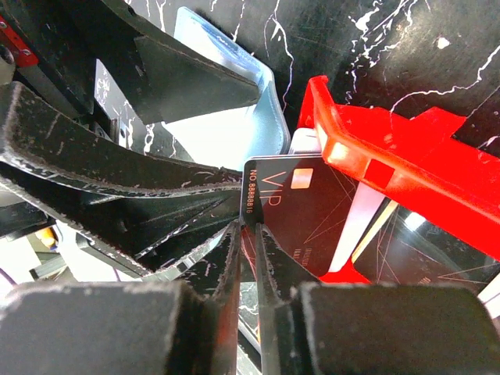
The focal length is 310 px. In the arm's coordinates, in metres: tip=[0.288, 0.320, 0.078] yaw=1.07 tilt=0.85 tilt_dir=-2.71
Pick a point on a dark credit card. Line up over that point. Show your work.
Dark credit card: pixel (308, 207)
Going straight down, the gripper lands at: (249, 230)
Error right in the image ≈ 0.021 m
Error up in the image ≈ 0.012 m
Image right, in the arm's axes = (cos(yaw), sin(yaw)) = (cos(1.07), sin(1.07)) = (0.480, 0.877)
Image up, in the arm's axes = (-sin(yaw), cos(yaw)) = (-0.877, 0.480)
Move = error right × image right + error up × image up = 0.021 × (0.480, 0.877) + 0.012 × (-0.877, 0.480) = (0.000, 0.024) m
Target = tip + move = (0.288, 0.320) + (0.000, 0.024) = (0.288, 0.344) m
Length of the move = √(0.000² + 0.024²) = 0.024 m
Lined up already (within 0.02 m)? 0.024 ≥ 0.02, so no
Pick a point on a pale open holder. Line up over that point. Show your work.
Pale open holder: pixel (226, 125)
Going straight down, the gripper lands at: (249, 230)
Error right in the image ≈ -0.075 m
Error up in the image ≈ 0.033 m
Image right, in the arm's axes = (cos(yaw), sin(yaw)) = (cos(1.07), sin(1.07)) = (0.480, 0.877)
Image up, in the arm's axes = (-sin(yaw), cos(yaw)) = (-0.877, 0.480)
Move = error right × image right + error up × image up = -0.075 × (0.480, 0.877) + 0.033 × (-0.877, 0.480) = (-0.065, -0.050) m
Target = tip + move = (0.288, 0.320) + (-0.065, -0.050) = (0.223, 0.270) m
Length of the move = √((-0.065)² + (-0.050)²) = 0.082 m
Lined up already (within 0.02 m)? 0.082 ≥ 0.02, so no
